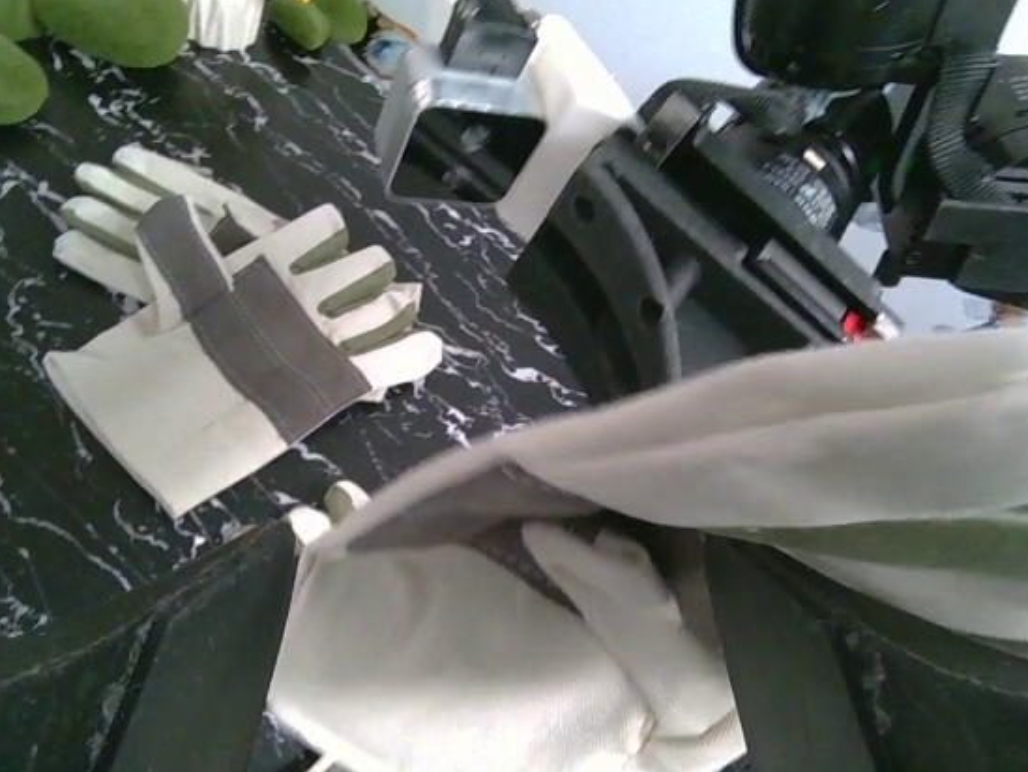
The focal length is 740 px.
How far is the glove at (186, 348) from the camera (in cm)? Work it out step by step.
Actual span ≈ 23.6 cm
Edges: (75, 412), (362, 249)
Span in the image = √((362 - 75)² + (412 - 249)²) = 330 px
Distance from the camera = focal length × actual span / span in the image = 740 × 23.6 / 330 = 52.9 cm
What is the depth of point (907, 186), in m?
0.24
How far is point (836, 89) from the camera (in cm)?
22.2
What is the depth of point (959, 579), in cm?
9.7
